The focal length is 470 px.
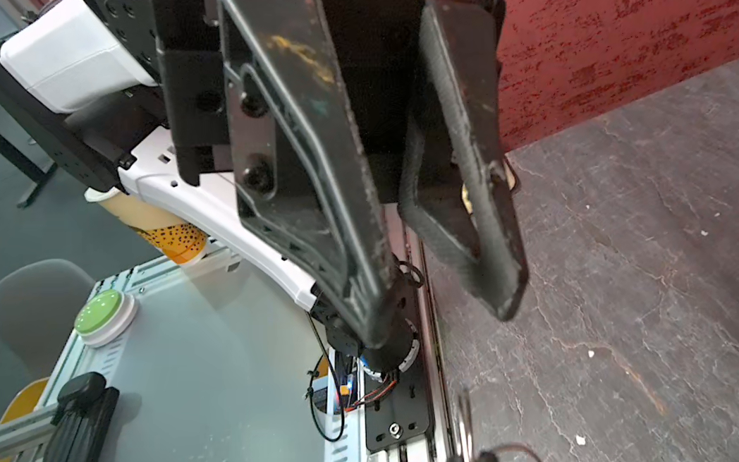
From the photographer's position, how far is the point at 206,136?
0.524 ft

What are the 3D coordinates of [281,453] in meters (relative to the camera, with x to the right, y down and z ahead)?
(-0.087, 0.221, 0.543)

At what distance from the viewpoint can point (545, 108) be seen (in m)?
0.705

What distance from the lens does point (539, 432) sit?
42.2 cm

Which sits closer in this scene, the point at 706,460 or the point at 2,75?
the point at 706,460

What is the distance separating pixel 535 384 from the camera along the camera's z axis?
0.451m

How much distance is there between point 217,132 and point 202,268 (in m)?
0.711

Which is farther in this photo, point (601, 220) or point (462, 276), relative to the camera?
point (601, 220)

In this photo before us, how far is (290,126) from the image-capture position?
10.8 cm

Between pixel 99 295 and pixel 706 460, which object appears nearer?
pixel 706 460

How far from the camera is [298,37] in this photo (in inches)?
4.38

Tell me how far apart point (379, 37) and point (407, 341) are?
417mm

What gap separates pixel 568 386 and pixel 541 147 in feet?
1.142

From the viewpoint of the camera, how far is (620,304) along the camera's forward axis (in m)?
0.457

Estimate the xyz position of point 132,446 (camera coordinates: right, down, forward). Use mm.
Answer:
(-275, 243, 651)

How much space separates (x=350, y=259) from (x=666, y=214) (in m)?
0.531

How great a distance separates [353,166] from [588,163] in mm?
591

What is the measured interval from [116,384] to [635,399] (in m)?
0.673

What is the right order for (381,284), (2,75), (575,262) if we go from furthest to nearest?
(575,262) → (2,75) → (381,284)

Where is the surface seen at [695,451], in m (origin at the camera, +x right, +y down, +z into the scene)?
(0.267, 0.170, 0.350)

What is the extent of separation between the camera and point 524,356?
0.474 meters

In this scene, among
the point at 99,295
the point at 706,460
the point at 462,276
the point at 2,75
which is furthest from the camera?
the point at 99,295

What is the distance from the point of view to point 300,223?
5.16 inches
